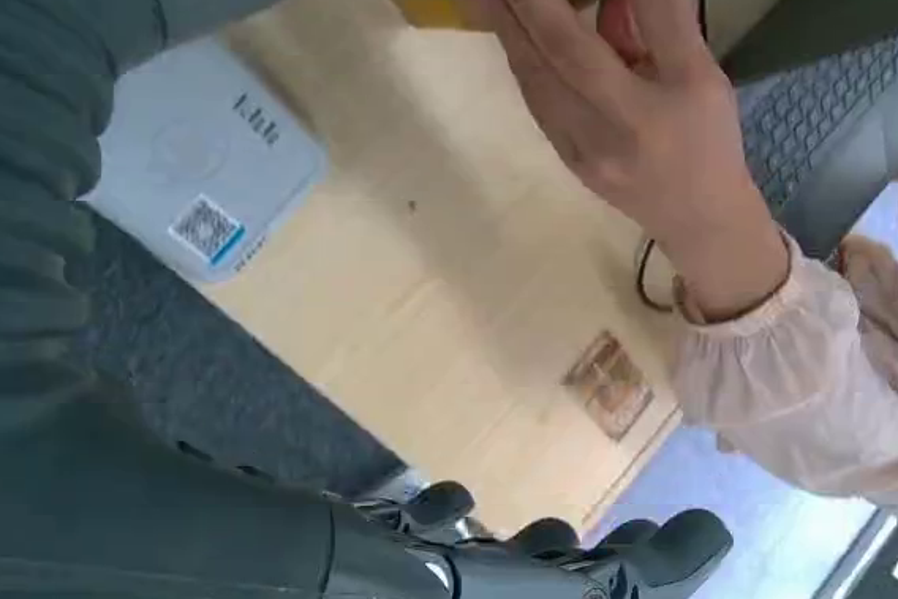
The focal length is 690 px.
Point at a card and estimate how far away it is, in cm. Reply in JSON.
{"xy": [609, 384], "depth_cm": 52.5}
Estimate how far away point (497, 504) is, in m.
0.492
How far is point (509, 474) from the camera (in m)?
0.491
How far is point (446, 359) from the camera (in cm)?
42.0
